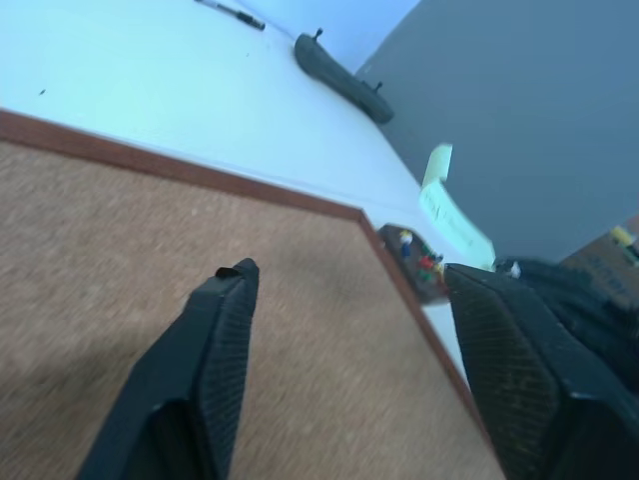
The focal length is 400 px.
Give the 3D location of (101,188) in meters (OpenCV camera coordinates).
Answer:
(-0.099, -0.026, 0.174)

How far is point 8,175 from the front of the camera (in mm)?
147

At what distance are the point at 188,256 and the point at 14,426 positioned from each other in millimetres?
94

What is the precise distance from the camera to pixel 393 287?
31.5 cm

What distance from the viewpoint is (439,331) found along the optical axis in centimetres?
34.3

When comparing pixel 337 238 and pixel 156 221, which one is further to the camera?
pixel 337 238

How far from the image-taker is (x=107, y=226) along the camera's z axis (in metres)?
0.164

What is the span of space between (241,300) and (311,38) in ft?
2.033

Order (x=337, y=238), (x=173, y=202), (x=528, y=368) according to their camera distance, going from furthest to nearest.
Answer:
1. (x=337, y=238)
2. (x=173, y=202)
3. (x=528, y=368)

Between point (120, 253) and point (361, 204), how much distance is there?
28.8cm

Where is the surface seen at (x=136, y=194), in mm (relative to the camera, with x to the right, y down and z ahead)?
(-89, -25, 187)

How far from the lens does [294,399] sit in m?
0.174

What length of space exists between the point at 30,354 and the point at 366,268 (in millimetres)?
225

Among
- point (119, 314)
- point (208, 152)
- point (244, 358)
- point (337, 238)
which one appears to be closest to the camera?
point (244, 358)

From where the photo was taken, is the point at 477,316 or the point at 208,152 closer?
the point at 477,316

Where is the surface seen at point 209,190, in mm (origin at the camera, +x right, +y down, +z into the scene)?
(-66, -33, 227)

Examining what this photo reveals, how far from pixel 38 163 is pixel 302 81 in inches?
17.79

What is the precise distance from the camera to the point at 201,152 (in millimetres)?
263

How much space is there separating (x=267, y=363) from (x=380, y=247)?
18.6cm

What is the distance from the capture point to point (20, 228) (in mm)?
138

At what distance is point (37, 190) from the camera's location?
5.97 inches

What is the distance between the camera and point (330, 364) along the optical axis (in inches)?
8.05

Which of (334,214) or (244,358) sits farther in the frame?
(334,214)
